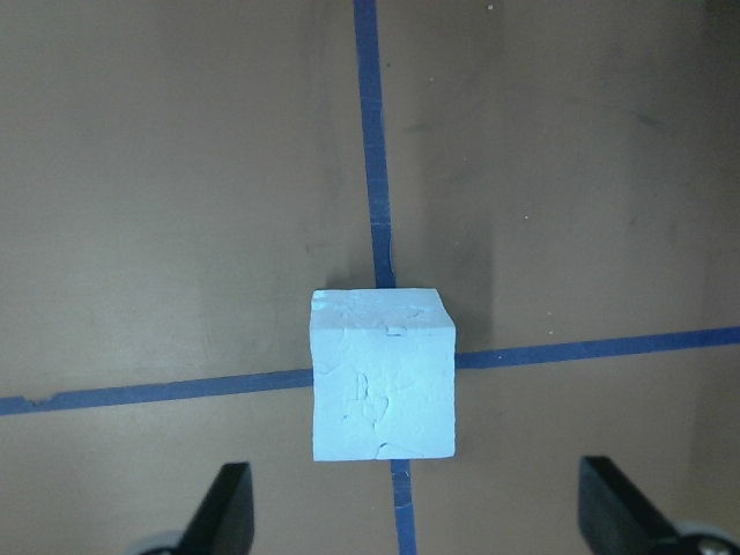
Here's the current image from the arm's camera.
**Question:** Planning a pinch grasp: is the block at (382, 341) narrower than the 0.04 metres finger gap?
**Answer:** no

